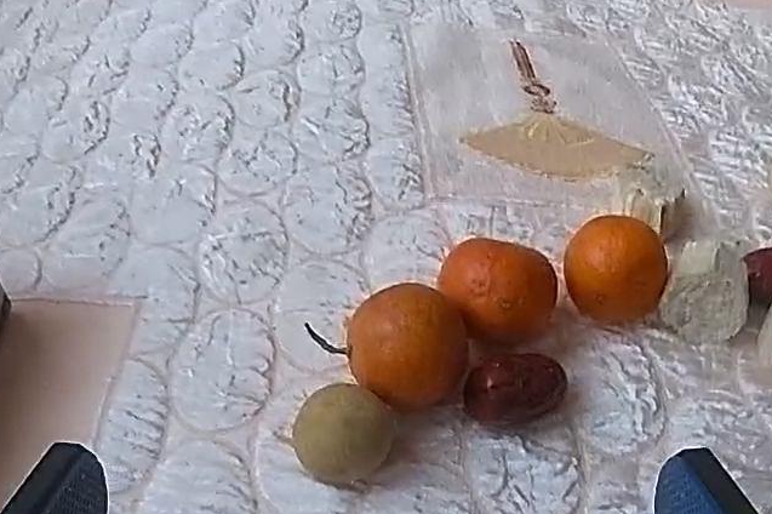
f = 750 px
After turning the printed photo 180 degrees, which side of the brown longan is the red date on, right or left?
a. left
b. right
Answer: a.
Bucketing x into two bins where bin 0 is the left half, which does the red date fall in, column 1 or column 0?
a. column 1
b. column 0
Answer: a.
